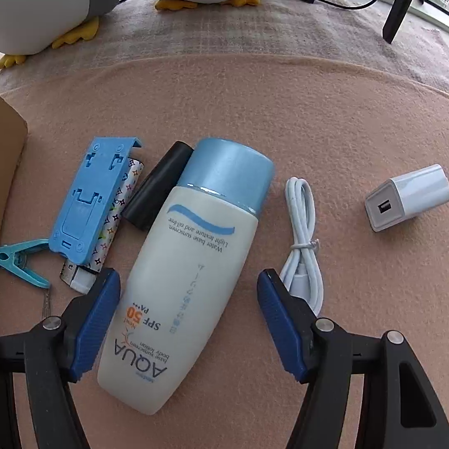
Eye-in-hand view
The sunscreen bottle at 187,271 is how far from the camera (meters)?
0.103 m
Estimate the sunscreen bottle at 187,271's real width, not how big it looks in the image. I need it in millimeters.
46 mm
